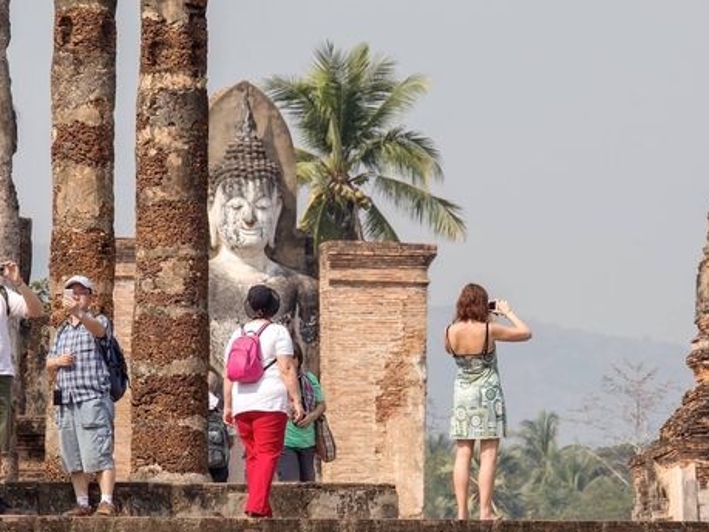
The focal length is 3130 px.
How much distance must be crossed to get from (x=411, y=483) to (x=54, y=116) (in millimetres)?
14503

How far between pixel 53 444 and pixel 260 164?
51.4 feet

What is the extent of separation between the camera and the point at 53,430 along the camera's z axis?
22.2 meters

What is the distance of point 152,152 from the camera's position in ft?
73.0

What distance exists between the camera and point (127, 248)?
121ft

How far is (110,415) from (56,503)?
1633mm

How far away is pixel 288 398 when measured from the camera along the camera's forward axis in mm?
16767

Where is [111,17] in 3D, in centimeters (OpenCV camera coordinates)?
(-173, -177, 2228)

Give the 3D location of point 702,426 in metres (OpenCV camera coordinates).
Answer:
(4.94, 2.27, 44.38)

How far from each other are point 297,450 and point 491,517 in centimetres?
449

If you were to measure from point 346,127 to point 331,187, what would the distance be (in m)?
1.20

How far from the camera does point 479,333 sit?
57.8 ft

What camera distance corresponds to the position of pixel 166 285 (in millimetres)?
22304

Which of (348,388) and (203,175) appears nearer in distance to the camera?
(203,175)

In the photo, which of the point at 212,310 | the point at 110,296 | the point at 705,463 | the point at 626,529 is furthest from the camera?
the point at 705,463

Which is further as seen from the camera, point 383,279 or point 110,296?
point 383,279

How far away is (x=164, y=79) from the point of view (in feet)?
72.8

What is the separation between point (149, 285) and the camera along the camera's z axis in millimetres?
22430

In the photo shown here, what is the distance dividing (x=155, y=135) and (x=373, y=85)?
2437 centimetres

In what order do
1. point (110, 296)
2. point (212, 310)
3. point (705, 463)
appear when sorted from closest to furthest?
point (110, 296)
point (212, 310)
point (705, 463)

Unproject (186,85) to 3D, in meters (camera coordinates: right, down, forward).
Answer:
(-1.19, -1.28, 22.18)

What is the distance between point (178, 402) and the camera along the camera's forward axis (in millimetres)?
22052
